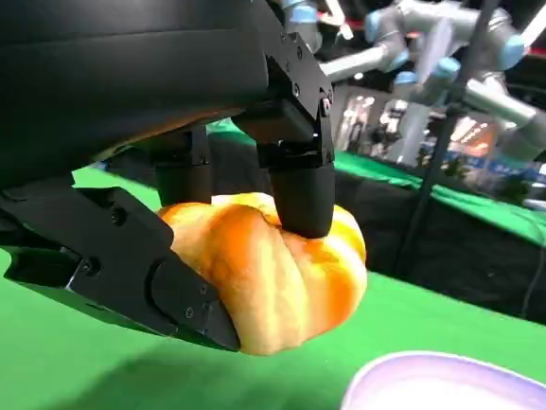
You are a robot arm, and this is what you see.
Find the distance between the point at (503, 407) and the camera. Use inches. Approximately 8.1 inches.
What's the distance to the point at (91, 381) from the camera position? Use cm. Approximately 16.6 centimetres.
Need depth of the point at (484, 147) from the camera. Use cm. Approximately 480.3 centimetres.
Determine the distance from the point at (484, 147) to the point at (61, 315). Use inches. Approximately 216.0 inches.
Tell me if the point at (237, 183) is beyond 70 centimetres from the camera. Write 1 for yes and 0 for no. 1
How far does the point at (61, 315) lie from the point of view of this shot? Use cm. Approximately 20.7 centimetres.
